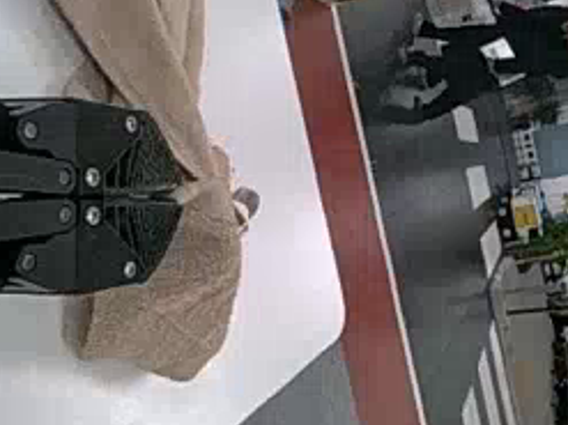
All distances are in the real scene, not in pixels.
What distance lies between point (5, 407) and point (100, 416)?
55 millimetres

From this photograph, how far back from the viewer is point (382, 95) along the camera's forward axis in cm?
373.5

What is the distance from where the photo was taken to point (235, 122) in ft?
1.565

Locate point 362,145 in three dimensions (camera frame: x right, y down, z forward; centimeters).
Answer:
(49.9, -42.2, 310.8)

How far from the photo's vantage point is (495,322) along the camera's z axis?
6171 mm

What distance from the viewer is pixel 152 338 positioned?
324mm

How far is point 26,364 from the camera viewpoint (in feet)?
0.925

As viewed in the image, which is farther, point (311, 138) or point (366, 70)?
point (366, 70)

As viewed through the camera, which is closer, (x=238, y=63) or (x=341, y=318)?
(x=238, y=63)

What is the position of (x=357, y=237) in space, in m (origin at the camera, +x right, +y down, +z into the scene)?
(0.419, 0.140, 2.781)

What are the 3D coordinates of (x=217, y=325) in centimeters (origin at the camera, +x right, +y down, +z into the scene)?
(-4.4, 7.7, 35.5)

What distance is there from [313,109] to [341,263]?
0.807 meters

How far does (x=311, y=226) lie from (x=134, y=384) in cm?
28.1

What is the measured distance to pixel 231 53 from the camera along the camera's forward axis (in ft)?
1.616

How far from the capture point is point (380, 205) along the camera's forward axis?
10.581 feet

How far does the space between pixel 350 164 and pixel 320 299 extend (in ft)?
7.873

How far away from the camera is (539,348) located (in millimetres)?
9107

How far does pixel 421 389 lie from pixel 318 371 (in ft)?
4.724

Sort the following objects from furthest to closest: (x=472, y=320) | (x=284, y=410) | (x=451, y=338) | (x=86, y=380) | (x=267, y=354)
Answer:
(x=472, y=320) → (x=451, y=338) → (x=284, y=410) → (x=267, y=354) → (x=86, y=380)

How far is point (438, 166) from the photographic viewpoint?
496.9 centimetres

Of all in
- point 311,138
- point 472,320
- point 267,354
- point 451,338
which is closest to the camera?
point 267,354

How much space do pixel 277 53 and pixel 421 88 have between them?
4.796 m
